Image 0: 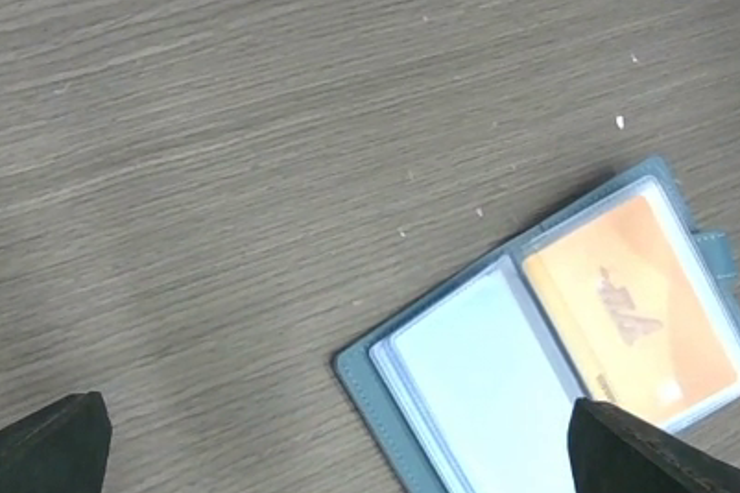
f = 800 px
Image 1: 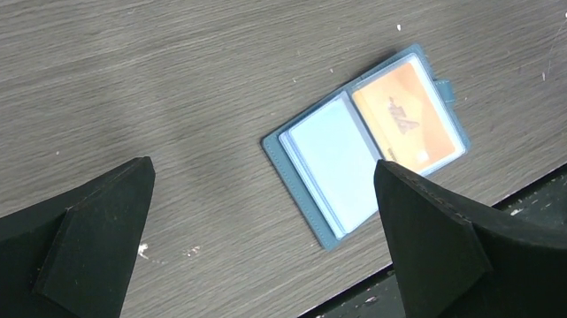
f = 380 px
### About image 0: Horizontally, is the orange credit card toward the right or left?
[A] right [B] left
[A]

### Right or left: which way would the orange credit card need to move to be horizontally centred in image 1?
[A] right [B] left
[B]

